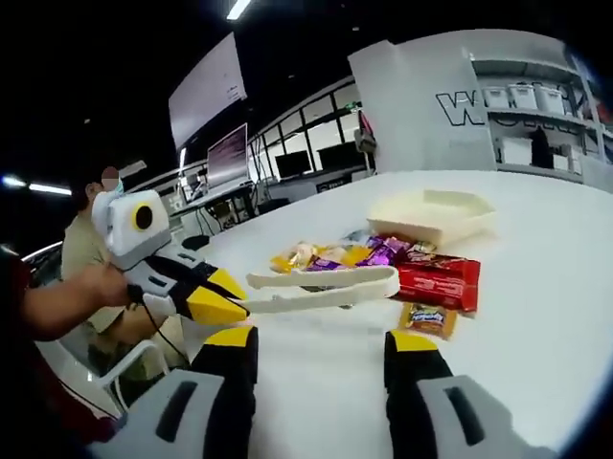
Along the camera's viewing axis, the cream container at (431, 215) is 1.0 feet out.
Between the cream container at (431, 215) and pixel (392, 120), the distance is 8.5 feet.
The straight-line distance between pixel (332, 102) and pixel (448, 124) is 7.8 feet.
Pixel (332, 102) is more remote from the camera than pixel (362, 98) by 3.3 feet.
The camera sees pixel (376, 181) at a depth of 2.9 feet.
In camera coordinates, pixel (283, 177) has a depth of 9.4 feet.
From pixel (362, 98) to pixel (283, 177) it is 5.5 feet.
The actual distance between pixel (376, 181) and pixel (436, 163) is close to 6.3 feet.
